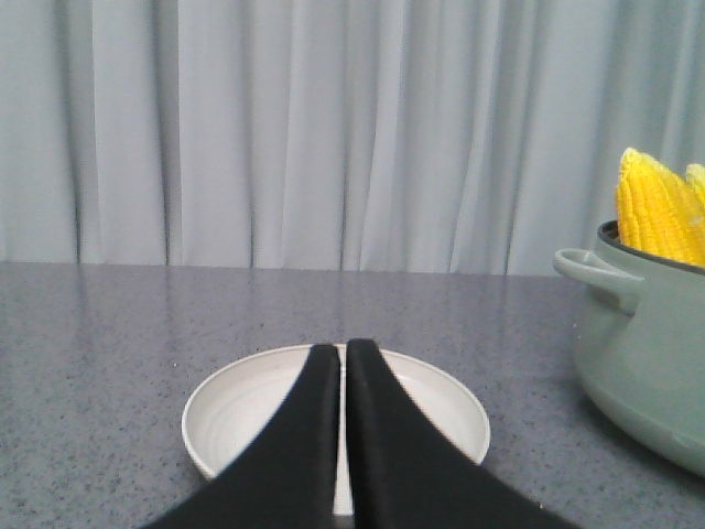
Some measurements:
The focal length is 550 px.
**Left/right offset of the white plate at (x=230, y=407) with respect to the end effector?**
left 7.4 cm

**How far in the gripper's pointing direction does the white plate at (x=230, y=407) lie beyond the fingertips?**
~21.7 cm

